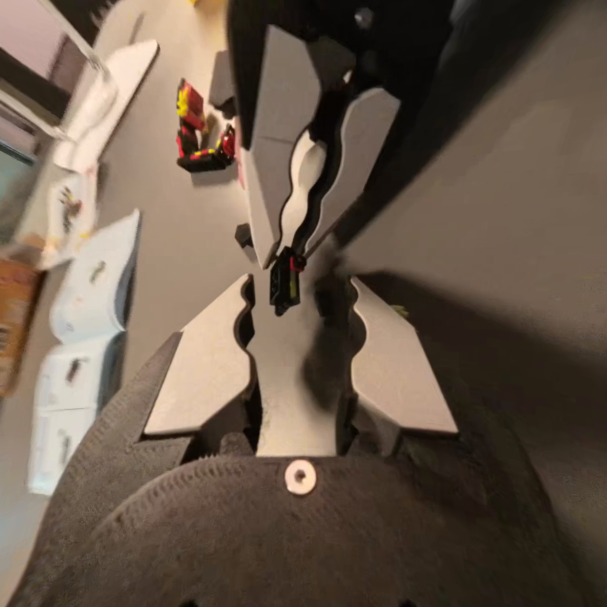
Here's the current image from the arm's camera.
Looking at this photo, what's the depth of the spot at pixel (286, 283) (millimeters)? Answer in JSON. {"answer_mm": 138}
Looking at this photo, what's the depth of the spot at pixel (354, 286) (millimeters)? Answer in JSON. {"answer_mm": 121}
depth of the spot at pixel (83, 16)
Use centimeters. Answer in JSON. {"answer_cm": 180.6}
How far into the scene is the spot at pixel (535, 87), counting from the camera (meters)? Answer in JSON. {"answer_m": 0.139}
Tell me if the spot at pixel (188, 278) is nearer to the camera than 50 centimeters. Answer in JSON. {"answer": true}
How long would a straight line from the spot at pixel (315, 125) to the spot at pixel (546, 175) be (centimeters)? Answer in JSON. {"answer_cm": 12.0}
